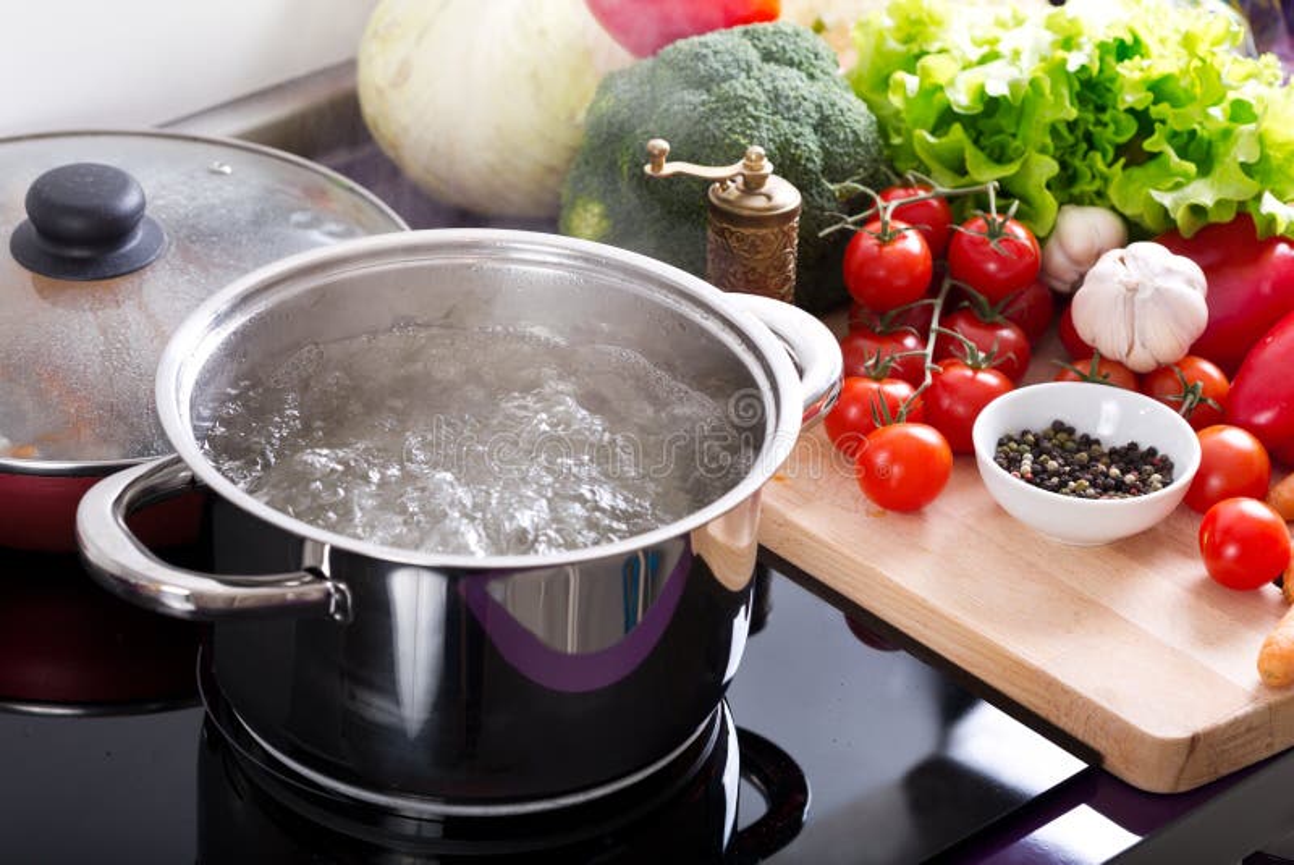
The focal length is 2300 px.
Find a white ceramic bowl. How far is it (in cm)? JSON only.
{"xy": [1112, 432], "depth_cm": 101.2}
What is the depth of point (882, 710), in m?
0.881
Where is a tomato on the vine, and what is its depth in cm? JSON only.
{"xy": [867, 409], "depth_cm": 102.0}
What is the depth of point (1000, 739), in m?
0.877
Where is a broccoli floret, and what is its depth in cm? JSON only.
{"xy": [718, 130], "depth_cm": 107.0}
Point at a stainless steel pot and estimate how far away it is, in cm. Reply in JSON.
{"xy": [466, 624], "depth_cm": 75.0}
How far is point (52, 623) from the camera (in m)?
0.889
